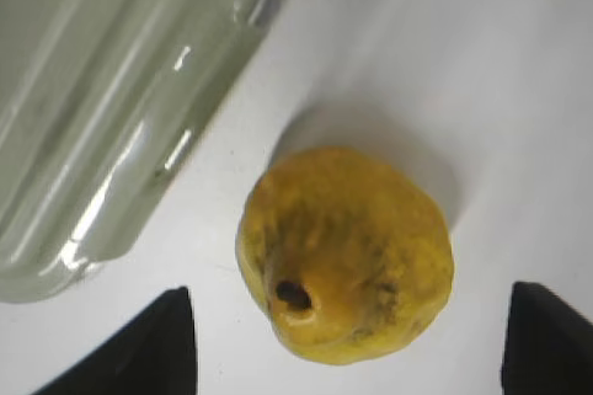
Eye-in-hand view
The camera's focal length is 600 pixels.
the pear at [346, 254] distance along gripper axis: 5.3cm.
